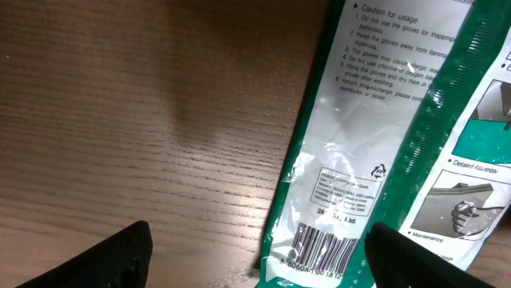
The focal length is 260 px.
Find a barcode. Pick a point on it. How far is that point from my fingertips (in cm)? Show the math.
Where the fingertips would meet: at (254, 236), depth ≈ 9.5 cm
Barcode: at (322, 251), depth ≈ 15.2 cm
Forward = object depth − fingertip depth = 15.2 − 9.5 = 5.7 cm
Right of the fingertips ≈ 3.9 cm
Down from the fingertips ≈ 2.9 cm
Straight-line distance = √(forward² + right² + down²) = √(5.7² + 3.9² + 2.9²) = 7.5 cm
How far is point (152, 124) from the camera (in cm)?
13.9
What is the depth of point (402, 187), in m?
0.14
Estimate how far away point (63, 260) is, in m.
0.17
